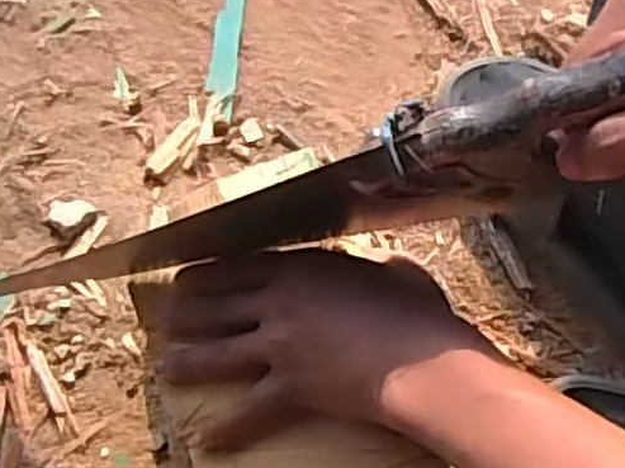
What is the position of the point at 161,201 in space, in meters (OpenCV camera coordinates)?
(-0.106, -0.023, 0.599)

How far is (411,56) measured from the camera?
24.86 inches

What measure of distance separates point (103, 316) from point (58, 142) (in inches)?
5.43

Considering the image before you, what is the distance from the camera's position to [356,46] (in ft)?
2.10

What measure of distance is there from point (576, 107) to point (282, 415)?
8.23 inches

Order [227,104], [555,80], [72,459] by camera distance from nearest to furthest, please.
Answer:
1. [555,80]
2. [72,459]
3. [227,104]

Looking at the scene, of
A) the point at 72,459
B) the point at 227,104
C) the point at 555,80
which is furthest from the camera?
the point at 227,104

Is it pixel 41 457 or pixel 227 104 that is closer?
pixel 41 457

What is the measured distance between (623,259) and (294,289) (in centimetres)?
21.7

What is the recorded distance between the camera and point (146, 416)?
552 millimetres

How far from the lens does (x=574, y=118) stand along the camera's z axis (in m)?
0.28

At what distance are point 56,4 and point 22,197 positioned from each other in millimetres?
160

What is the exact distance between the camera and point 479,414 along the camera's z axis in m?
0.30

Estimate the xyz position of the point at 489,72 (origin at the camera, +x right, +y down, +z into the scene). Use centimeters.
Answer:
(12.3, -11.1, 57.9)

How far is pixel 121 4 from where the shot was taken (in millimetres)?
662

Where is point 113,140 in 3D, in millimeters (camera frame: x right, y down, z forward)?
(-143, -67, 620)

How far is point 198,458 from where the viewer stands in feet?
1.41

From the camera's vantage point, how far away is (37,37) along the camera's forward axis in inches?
25.61

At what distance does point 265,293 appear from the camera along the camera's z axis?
400 millimetres

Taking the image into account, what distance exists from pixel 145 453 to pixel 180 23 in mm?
322

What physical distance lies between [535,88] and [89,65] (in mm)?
439

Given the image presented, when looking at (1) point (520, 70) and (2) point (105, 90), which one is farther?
(2) point (105, 90)

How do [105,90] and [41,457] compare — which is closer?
[41,457]
